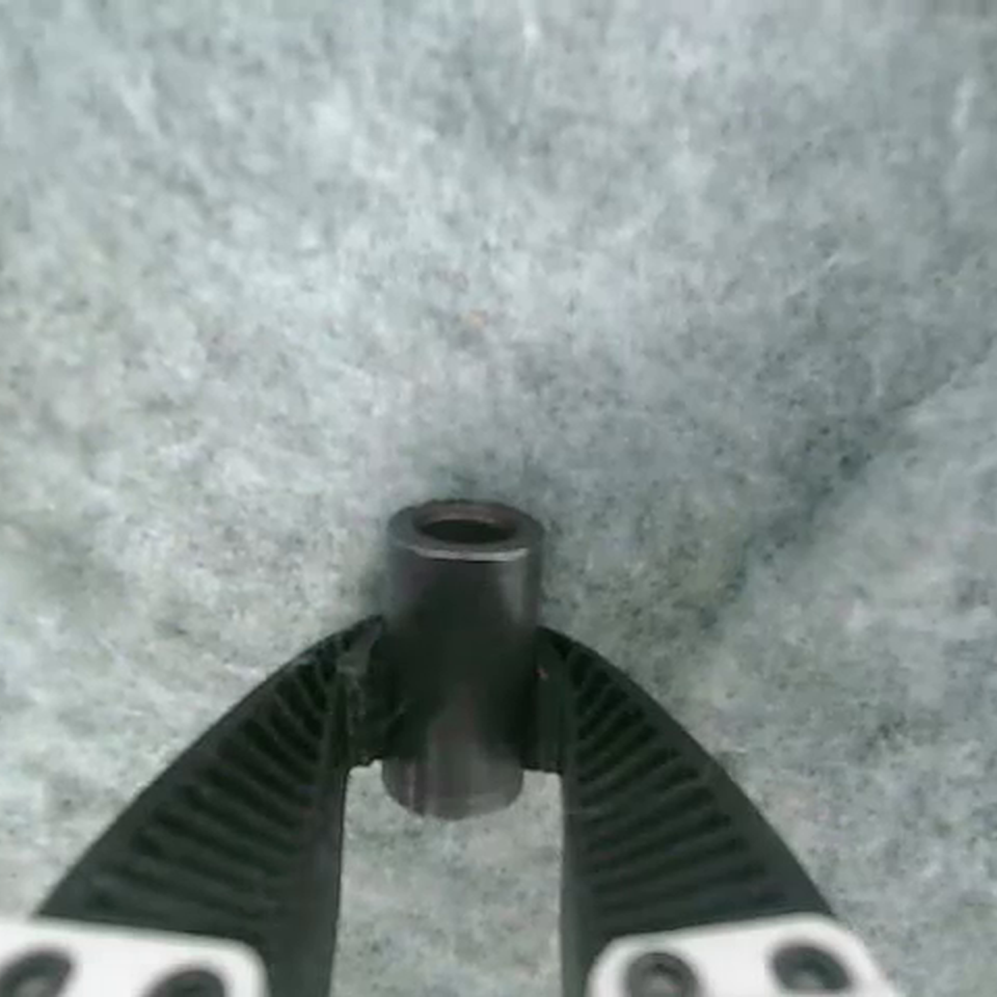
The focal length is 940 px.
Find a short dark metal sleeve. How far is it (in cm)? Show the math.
Location: (464, 559)
Edge pixels: (448, 818), (467, 502)
Span in the image = √((467 - 448)² + (818 - 502)²) = 317 px
True span ≈ 3.7 cm
Depth = focal length × true span / span in the image = 940 × 3.7 / 317 = 11.0 cm
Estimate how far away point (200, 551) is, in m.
0.116
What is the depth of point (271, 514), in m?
0.115
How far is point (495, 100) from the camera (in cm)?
10.1
